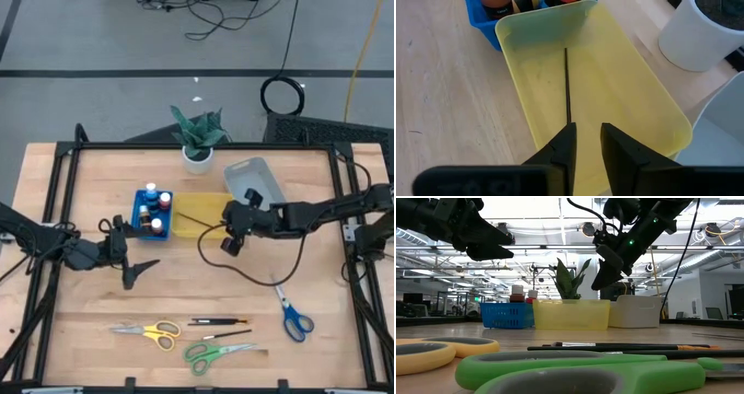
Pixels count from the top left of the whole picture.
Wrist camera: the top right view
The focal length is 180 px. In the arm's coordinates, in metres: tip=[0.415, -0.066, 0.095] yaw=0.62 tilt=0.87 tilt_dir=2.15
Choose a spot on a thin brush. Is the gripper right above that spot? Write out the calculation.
Thin brush: at (567, 81)
Where the gripper would land: (575, 159)
Gap right in the image ≈ -0.011 m
Gap up in the image ≈ 0.096 m
Image right, in the arm's axes = (cos(yaw), sin(yaw)) = (cos(0.62), sin(0.62)) = (0.814, 0.581)
Image up, in the arm's axes = (-sin(yaw), cos(yaw)) = (-0.581, 0.814)
Move = gap right × image right + gap up × image up = -0.011 × (0.814, 0.581) + 0.096 × (-0.581, 0.814) = (-0.065, 0.072) m
Target = tip + move = (0.415, -0.066) + (-0.065, 0.072) = (0.350, 0.006) m
Distance to move = √((-0.065)² + 0.072²) = 0.097 m
Lined up (within 0.02 m)? 0.097 ≥ 0.02, so no
